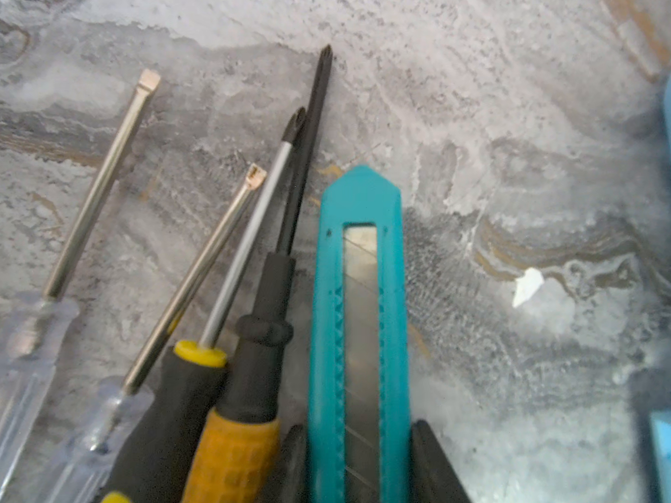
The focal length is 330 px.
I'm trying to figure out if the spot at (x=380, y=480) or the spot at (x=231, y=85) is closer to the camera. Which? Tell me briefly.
The spot at (x=380, y=480) is closest.
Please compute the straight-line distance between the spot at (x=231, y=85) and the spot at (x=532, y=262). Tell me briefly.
It comes to 112 mm.
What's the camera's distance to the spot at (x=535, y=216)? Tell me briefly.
Around 102 mm.
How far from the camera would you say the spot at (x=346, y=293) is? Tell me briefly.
The depth is 91 mm.
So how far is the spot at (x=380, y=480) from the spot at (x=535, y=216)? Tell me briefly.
Around 85 mm.
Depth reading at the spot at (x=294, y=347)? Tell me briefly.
It's roughly 104 mm from the lens.
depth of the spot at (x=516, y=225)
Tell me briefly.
102 mm from the camera.
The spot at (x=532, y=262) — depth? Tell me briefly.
Maybe 100 mm.
